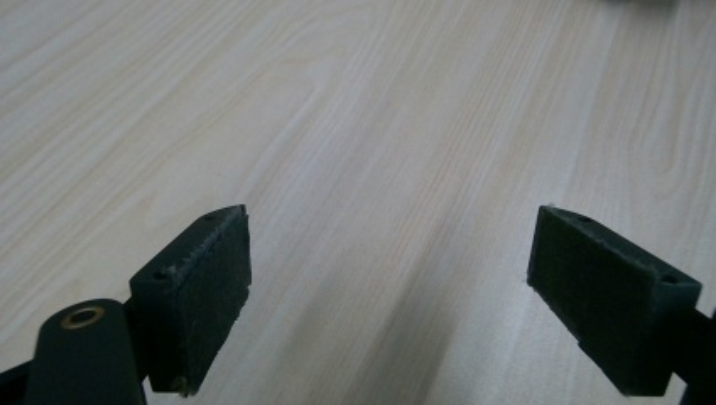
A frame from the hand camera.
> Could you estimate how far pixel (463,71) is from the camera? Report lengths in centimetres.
18.6 cm
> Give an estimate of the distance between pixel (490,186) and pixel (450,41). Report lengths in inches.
3.5 in
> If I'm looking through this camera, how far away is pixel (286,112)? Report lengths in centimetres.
17.2 cm
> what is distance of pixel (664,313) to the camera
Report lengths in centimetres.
6.3 cm
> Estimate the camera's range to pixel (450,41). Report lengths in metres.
0.196 m
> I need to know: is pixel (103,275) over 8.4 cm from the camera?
yes
